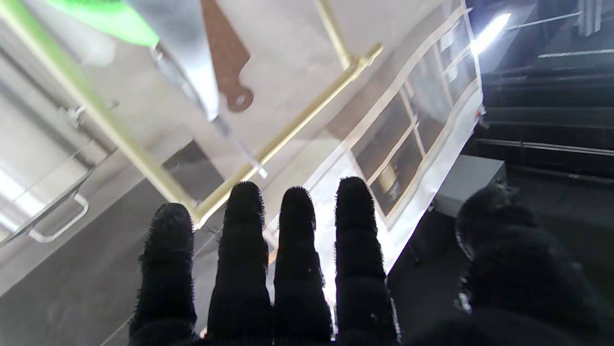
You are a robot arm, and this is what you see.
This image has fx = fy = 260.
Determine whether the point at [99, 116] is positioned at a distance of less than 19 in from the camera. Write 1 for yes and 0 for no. 1
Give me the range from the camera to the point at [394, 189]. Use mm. about 864 mm
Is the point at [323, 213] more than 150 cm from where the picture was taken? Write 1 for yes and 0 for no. 0
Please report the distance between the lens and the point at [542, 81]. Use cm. about 262.2 cm
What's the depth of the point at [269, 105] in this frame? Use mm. about 568 mm
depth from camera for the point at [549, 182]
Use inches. about 101.8 in
